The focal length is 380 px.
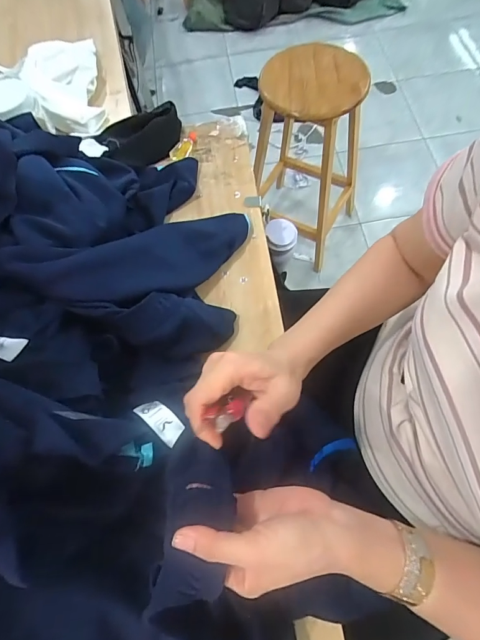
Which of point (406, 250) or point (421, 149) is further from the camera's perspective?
point (421, 149)

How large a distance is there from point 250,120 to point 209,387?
186.6cm

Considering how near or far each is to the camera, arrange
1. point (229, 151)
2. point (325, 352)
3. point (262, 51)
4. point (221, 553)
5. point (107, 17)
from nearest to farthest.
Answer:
point (221, 553)
point (325, 352)
point (229, 151)
point (107, 17)
point (262, 51)

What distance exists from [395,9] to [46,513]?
2.444m

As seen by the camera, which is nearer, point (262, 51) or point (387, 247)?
point (387, 247)

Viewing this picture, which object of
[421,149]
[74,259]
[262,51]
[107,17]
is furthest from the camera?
[262,51]

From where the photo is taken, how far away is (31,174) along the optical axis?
47.4 centimetres

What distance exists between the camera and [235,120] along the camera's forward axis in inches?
27.22

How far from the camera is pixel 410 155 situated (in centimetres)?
156.1

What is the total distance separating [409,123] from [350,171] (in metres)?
0.567

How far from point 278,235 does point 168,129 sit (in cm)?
28.2

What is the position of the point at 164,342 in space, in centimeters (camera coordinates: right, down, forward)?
(-9.9, 2.9, 48.9)

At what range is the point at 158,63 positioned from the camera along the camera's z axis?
6.595 feet

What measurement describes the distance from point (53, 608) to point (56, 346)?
254 mm

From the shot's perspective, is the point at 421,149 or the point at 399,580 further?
the point at 421,149

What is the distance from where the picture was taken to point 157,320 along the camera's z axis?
0.482 m

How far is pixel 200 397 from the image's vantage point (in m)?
0.275

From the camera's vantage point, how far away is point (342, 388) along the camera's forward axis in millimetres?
453

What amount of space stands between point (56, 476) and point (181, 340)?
21.0cm

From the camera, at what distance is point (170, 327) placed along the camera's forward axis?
491 millimetres

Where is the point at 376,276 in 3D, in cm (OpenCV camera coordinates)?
(14.2, -4.5, 39.0)

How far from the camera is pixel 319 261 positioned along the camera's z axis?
1417mm

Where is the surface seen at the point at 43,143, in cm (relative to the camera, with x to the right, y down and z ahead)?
(-27.4, -24.6, 52.3)
